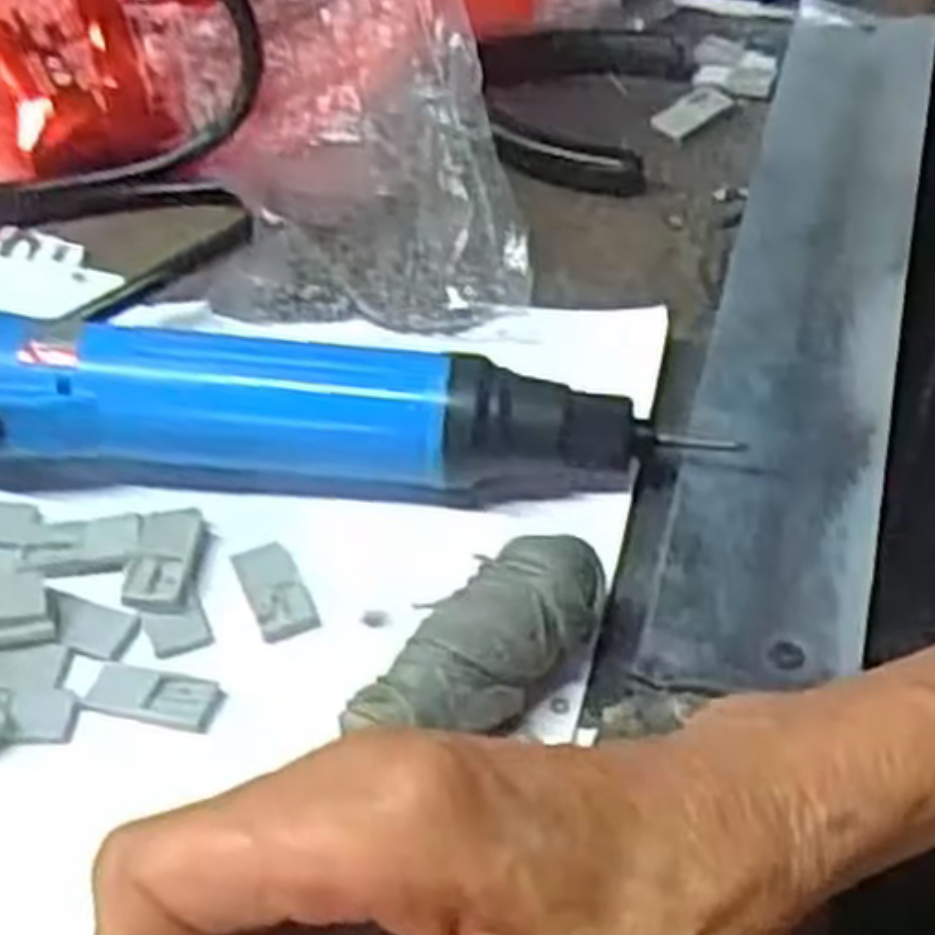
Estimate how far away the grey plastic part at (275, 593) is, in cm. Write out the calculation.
Edge pixels: (255, 547), (294, 638)
Actual size ≈ 2.3 cm
Size in the image = √((294 − 255)² + (638 − 547)²) = 99 px
Focal length ≈ 1460 px
Depth = focal length × actual size ÷ size in the image = 1460 × 2.3 ÷ 99 = 33.9 cm
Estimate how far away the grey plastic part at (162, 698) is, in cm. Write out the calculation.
Edge pixels: (90, 685), (219, 710)
Actual size ≈ 2.9 cm
Size in the image = √((219 − 90)² + (710 − 685)²) = 131 px
Depth = focal length × actual size ÷ size in the image = 1460 × 2.9 ÷ 131 = 32.3 cm
